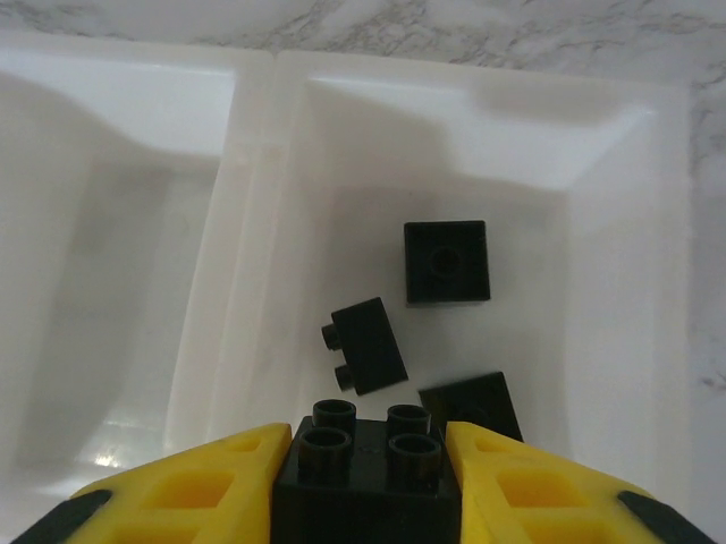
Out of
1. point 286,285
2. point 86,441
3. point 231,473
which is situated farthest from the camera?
point 86,441

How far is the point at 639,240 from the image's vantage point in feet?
0.413

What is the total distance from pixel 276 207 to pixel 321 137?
4.7 cm

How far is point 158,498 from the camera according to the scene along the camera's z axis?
0.066 metres

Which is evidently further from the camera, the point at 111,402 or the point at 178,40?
the point at 178,40

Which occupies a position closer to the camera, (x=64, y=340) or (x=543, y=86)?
(x=543, y=86)

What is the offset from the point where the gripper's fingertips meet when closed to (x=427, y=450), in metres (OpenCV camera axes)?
(0.011, -0.004, -0.011)

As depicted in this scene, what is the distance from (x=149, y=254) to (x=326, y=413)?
150 millimetres

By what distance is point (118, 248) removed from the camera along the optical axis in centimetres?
20.8

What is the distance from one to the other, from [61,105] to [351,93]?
11.5 centimetres

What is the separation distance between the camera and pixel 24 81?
0.505ft

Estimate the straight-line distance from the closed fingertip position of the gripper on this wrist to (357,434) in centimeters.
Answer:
0.3

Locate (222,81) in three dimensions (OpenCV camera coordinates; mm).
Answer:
(-44, -61, 139)

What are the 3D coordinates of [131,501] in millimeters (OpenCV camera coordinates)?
(-32, 31, 61)

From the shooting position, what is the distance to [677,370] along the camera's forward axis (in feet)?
0.368

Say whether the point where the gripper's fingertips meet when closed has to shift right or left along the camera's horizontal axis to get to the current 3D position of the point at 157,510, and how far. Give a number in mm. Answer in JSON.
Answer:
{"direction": "left", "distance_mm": 28}

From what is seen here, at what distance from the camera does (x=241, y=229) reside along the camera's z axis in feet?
0.409

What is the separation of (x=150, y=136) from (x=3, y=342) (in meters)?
0.106

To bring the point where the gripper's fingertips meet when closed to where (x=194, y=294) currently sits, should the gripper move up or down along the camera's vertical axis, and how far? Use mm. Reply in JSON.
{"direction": "up", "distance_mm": 31}

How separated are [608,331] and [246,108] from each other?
12.9 cm

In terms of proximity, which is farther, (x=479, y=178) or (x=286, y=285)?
(x=479, y=178)

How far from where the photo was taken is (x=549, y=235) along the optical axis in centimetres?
19.5

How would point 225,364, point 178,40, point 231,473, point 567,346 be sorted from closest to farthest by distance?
point 231,473 → point 225,364 → point 567,346 → point 178,40

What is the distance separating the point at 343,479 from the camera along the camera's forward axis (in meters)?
0.077

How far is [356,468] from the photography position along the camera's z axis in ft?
0.262

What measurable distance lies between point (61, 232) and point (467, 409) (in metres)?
0.198

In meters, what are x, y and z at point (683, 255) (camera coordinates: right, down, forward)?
(0.085, -0.005, 0.117)
